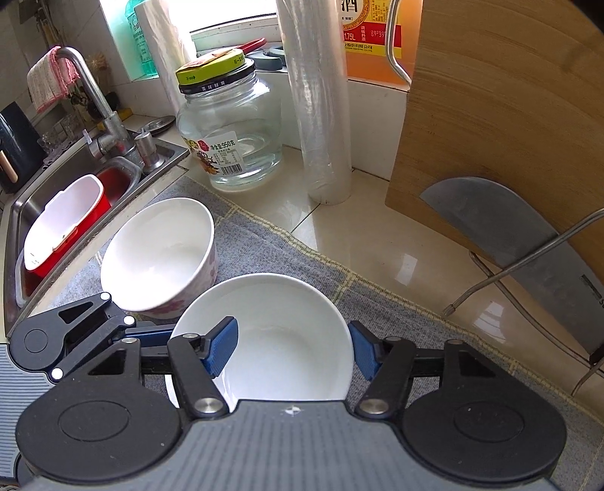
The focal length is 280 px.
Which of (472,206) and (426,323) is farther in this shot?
(426,323)

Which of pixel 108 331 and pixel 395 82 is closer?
pixel 108 331

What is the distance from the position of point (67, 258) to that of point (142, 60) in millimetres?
493

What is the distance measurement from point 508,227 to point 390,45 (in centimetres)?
13.4

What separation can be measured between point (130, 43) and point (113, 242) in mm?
580

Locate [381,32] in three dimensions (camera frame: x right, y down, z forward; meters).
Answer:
(0.075, -0.192, 0.171)

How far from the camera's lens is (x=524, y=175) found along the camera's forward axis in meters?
0.11

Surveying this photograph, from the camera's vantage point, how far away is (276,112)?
273 millimetres

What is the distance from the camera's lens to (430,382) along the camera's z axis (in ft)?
0.51

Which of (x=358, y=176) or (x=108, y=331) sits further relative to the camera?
(x=358, y=176)

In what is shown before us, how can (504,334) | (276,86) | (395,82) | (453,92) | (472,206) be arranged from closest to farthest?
1. (453,92)
2. (472,206)
3. (504,334)
4. (395,82)
5. (276,86)

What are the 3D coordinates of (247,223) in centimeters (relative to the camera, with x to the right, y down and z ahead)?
(-4.4, -3.6, 27.9)

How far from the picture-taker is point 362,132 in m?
0.26

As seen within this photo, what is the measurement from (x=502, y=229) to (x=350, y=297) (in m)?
0.12

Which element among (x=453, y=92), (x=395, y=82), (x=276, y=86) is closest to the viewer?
(x=453, y=92)

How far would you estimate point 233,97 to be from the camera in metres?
0.24

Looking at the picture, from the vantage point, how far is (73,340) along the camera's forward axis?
13.2cm

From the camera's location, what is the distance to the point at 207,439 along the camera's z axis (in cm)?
4.6

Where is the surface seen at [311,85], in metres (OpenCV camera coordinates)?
(0.015, -0.132, 0.185)

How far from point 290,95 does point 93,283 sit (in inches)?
12.31

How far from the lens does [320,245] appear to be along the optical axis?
25.2 cm

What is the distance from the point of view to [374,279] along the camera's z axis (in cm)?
22.1

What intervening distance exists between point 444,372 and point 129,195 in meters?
0.41
